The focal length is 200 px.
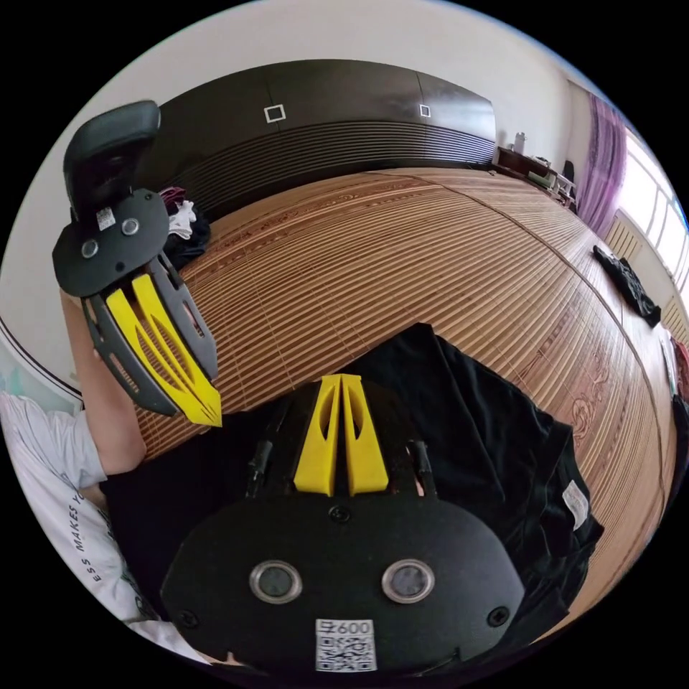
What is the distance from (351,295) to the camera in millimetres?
444

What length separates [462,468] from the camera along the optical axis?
0.791 ft

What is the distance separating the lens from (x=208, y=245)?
0.696m

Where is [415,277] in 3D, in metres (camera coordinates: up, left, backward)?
(0.178, -0.166, -0.448)

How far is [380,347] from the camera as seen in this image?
355 mm

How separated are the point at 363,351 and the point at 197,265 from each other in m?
0.728

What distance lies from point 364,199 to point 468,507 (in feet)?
3.233

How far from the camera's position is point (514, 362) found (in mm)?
313

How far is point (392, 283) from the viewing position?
446 millimetres

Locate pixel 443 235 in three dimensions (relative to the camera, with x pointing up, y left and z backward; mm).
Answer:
(359, -300, -521)

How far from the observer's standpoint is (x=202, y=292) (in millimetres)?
519

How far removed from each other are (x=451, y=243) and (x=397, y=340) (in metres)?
0.397

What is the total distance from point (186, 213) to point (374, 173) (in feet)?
3.537

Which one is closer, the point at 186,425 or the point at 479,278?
the point at 186,425

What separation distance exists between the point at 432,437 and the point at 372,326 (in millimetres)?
230

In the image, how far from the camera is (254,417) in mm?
322

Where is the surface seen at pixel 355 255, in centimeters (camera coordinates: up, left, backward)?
(25.6, -2.6, -50.4)

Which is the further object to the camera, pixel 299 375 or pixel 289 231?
pixel 289 231

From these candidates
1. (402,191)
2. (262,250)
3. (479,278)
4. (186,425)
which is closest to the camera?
(186,425)

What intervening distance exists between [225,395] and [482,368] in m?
0.487

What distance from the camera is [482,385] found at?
29.2cm

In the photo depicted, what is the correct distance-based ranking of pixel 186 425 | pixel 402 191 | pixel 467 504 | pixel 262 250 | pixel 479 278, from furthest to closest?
pixel 402 191 → pixel 262 250 → pixel 479 278 → pixel 186 425 → pixel 467 504

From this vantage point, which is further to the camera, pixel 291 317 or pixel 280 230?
pixel 280 230
